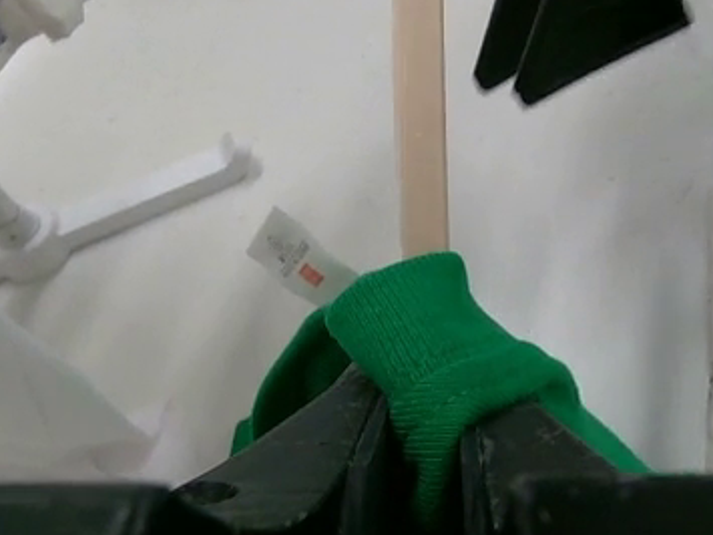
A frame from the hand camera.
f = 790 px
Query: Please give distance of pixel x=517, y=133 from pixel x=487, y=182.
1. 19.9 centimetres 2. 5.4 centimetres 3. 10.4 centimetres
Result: 2
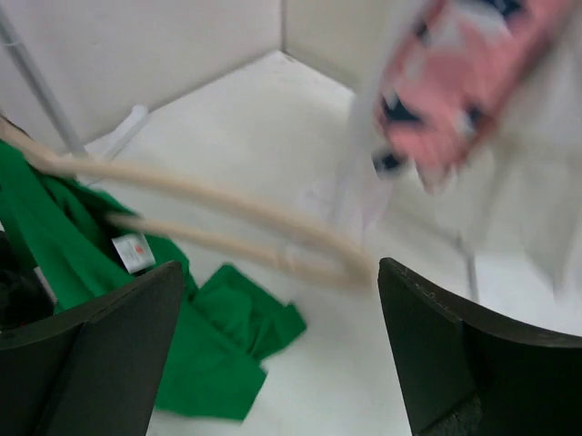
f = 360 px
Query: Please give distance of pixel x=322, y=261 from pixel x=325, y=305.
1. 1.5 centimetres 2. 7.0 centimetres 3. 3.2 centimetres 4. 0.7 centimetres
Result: 2
